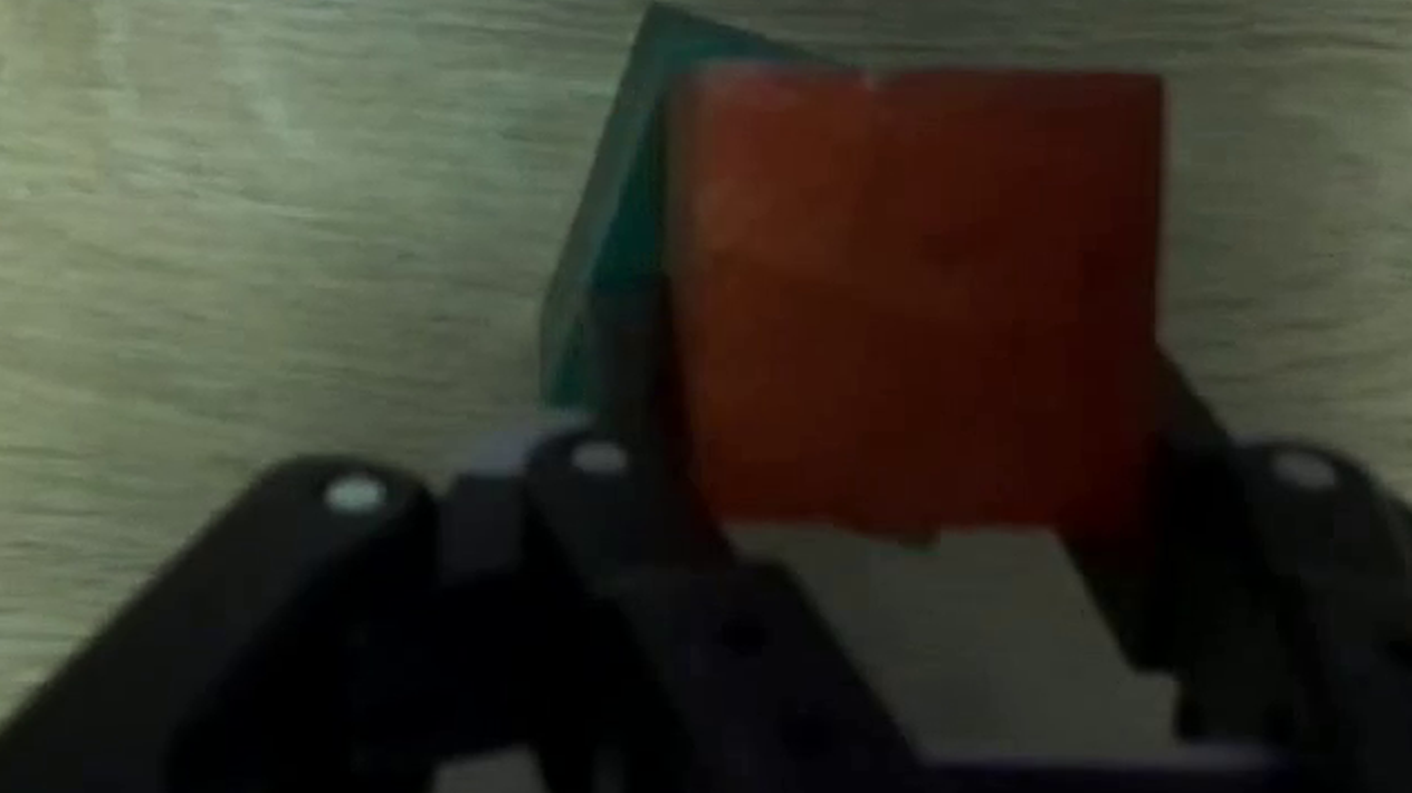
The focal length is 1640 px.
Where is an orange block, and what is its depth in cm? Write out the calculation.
Pixel: (914, 208)
Endpoints: (907, 535), (918, 73)
Size in the image = √((918 − 907)² + (535 − 73)²) = 462 px
Physical size ≈ 4.0 cm
Distance = focal length × physical size / size in the image = 1640 × 4.0 / 462 = 14.2 cm
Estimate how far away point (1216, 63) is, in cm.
23.6
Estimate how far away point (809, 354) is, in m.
0.141
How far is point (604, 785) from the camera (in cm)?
10.7
